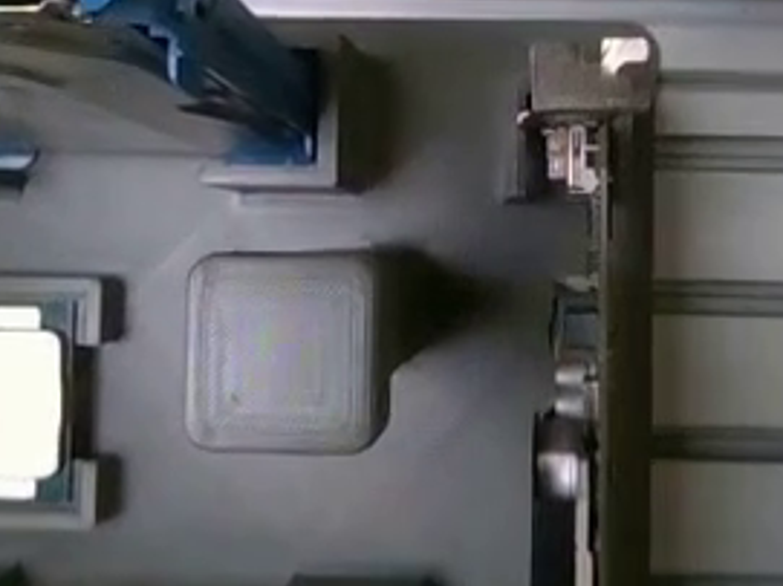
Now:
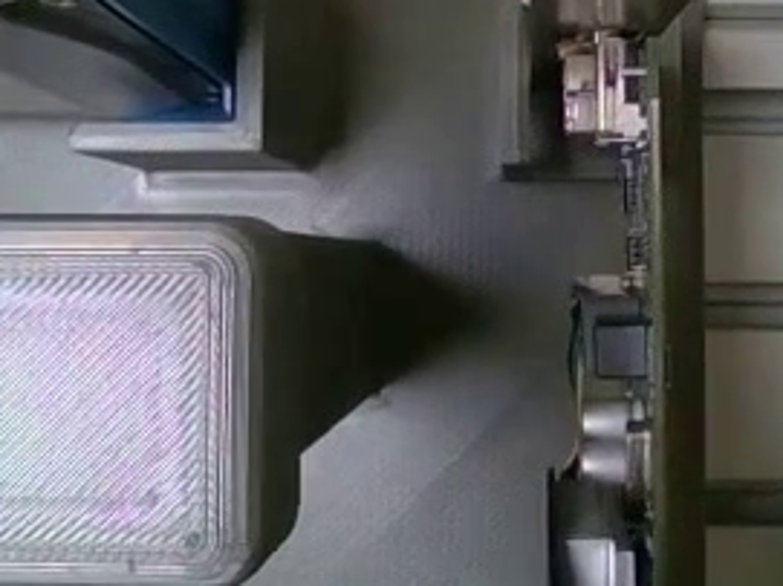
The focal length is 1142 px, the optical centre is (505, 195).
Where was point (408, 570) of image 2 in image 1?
[432, 480]
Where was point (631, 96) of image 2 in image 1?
[589, 164]
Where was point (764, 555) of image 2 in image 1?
[694, 481]
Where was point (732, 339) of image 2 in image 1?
[673, 321]
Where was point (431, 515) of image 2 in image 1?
[449, 448]
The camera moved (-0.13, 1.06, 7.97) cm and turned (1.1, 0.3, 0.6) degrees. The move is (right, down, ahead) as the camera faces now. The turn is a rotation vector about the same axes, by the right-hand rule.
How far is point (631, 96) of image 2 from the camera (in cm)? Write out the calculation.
In image 1: (589, 164)
Lens distortion: small
Corrected for the turn = (589, 164) rotated by (-1.1, -0.3, -0.6) degrees = (583, 185)
Parallax in y = 185 - 96 = 89 px
Pixels from centre = 185 - 195 = -10 px
Depth = (focal length * move down - pixels from centre * move ahead) / parallax = (1142 * 1.06 - (-10) * 7.97) / 89 = (1210.52 - (-79.7)) / 89 = 1290.22 / 89 = 14.5 cm
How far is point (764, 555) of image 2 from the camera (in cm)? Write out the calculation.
In image 1: (694, 481)
Lens distortion: small
Corrected for the turn = (694, 481) rotated by (-1.1, -0.3, -0.6) degrees = (692, 502)
Parallax in x = 692 - 764 = -72 px
Pixels from centre = 692 - 505 = 187 px
Depth = (focal length * move right - pixels from centre * move ahead) / parallax = (1142 * (-0.13) - 187 * 7.97) / (-72) = (-148.46 - 1490.39) / (-72) = -1638.85 / (-72) = 22.8 cm
